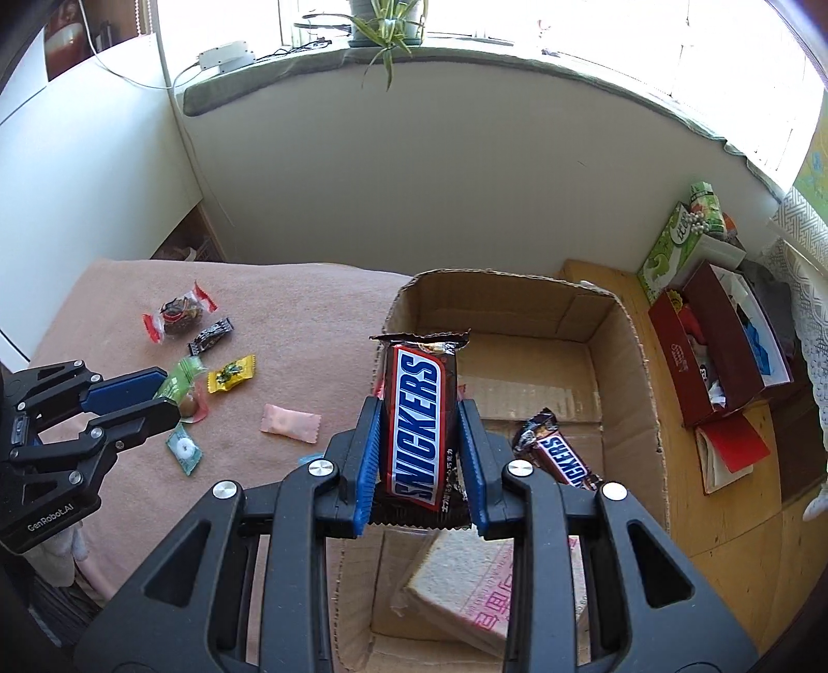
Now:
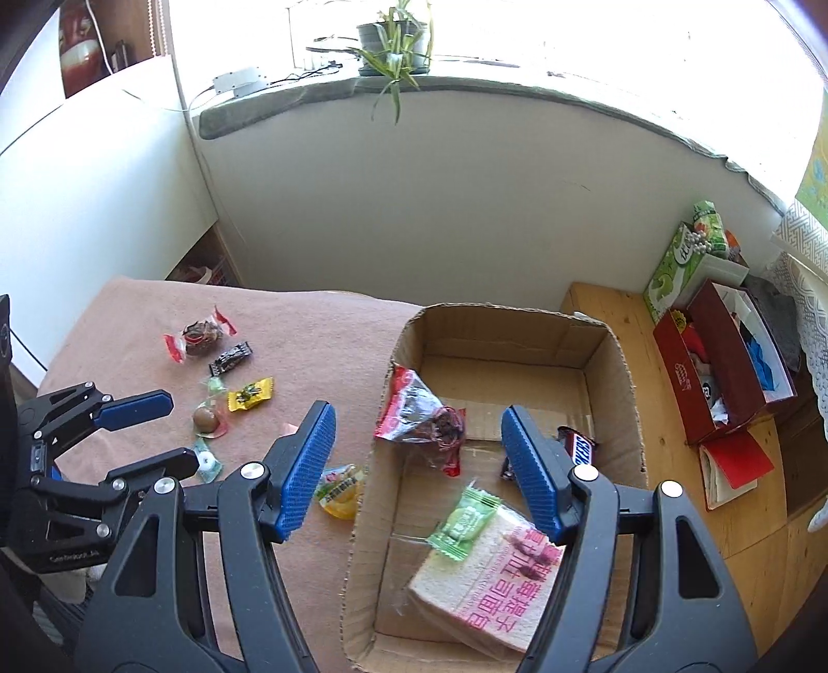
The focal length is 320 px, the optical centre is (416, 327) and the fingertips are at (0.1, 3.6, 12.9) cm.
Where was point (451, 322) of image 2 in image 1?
[446, 291]
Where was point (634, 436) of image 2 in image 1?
[647, 413]
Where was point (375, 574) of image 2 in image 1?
[371, 572]
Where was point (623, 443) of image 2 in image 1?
[635, 422]
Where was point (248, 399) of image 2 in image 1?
[228, 378]
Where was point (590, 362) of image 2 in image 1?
[595, 336]
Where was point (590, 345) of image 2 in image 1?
[596, 317]
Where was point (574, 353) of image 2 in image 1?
[579, 326]
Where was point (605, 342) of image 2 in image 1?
[613, 314]
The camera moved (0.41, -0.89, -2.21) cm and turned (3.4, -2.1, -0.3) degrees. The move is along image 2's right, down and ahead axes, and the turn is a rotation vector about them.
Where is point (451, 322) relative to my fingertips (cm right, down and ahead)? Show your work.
In image 1: (446, 291)
Lens distortion: small
Without the rotation = (446, 291) rotated by (-3.4, 2.1, 0.3) degrees = (458, 310)
Shift in y = 310 - 322 = -12 px
Pixels from centre = 310 - 327 = -17 px
Depth = (focal length * move down - pixels from centre * move ahead) / shift = (320 * (-0.89) - (-17) * (-2.21)) / (-12) = (-284.8 - 37.57) / (-12) = -322.37 / (-12) = 26.9 cm
Right of the camera = (x - centre x) * depth / focal length = (451 - 416) * 26.9 / 320 = 2.9 cm
Down from the camera = (y - centre y) * depth / focal length = (322 - 327) * 26.9 / 320 = -0.4 cm
From the fingertips = (right, down, depth) - fingertips = (2.9, -0.4, 26.9) - (0.1, 3.6, 12.9) = (2.8, -4.0, 14.0) cm
Would the fingertips close on that exact spot? no
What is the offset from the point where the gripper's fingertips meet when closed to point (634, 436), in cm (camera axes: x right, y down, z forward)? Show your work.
In image 1: (647, 413)
Lens distortion: too large to triangulate
Depth ≈ 17.5 cm
Right of the camera ≈ 15.2 cm
Down from the camera ≈ 7.6 cm
From the fingertips = (right, down, depth) - fingertips = (15.2, 7.6, 17.5) - (0.1, 3.6, 12.9) = (15.1, 4.0, 4.6) cm
Would the fingertips close on that exact spot? no
